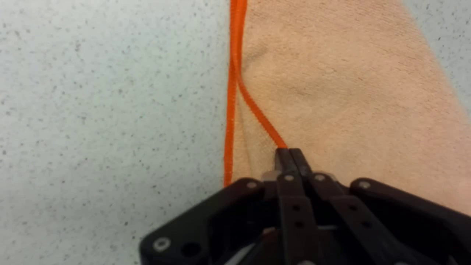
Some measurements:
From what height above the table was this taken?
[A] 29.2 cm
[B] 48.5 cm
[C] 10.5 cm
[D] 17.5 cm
[D]
